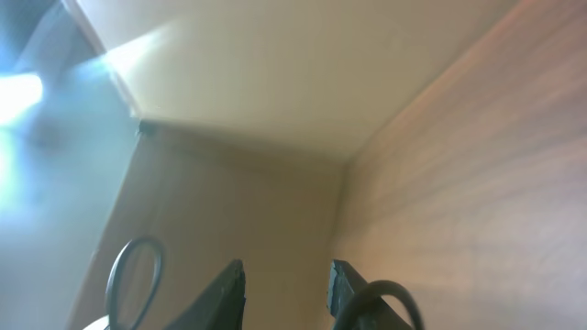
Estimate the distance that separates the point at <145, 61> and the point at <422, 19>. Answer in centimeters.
My estimate is 66.7cm.
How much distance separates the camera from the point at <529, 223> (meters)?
It's 0.304m away.
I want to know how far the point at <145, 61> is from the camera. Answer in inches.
30.6in or so.
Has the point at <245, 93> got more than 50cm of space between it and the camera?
Yes
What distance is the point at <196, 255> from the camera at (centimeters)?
Around 96.1cm.
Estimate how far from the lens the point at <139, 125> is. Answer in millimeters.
It's roughly 1079mm from the lens.
